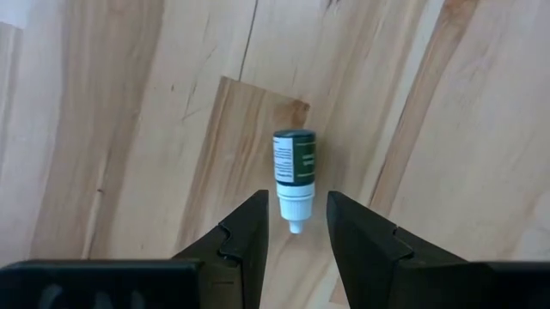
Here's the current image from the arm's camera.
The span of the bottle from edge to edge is 1.6 centimetres.
